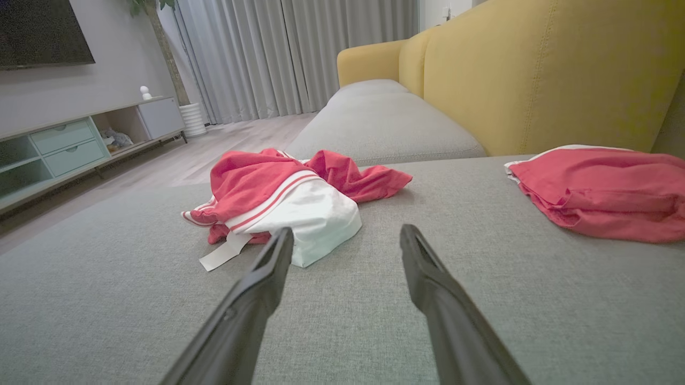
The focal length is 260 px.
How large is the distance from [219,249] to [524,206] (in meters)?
0.342

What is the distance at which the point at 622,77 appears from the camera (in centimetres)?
46.6

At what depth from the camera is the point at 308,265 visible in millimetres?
252

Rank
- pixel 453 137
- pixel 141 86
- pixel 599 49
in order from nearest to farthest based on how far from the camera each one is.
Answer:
pixel 599 49 < pixel 453 137 < pixel 141 86

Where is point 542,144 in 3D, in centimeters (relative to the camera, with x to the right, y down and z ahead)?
(42.2, -14.9, 54.8)

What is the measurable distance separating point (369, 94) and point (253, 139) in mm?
1483

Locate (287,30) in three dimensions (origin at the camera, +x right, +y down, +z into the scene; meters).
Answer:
(-0.685, -2.281, 3.227)

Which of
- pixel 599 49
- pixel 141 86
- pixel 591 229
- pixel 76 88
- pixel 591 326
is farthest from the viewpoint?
pixel 141 86

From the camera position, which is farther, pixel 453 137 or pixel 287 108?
pixel 287 108

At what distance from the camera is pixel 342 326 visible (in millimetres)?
199

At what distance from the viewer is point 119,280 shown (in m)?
0.276

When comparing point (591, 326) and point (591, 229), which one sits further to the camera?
point (591, 229)

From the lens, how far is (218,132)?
323.5 centimetres

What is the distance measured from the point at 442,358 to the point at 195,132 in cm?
369.8

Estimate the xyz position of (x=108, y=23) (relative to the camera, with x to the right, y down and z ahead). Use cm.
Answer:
(-220.0, -180.2, 234.0)

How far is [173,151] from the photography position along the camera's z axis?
2.631 metres

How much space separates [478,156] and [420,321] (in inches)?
22.60

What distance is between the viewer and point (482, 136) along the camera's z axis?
0.701m

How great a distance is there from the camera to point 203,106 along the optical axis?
3736 mm

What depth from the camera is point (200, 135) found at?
318.7cm

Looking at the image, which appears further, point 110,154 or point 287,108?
point 287,108

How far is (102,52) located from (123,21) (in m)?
0.499

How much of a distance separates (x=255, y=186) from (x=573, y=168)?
35.6cm
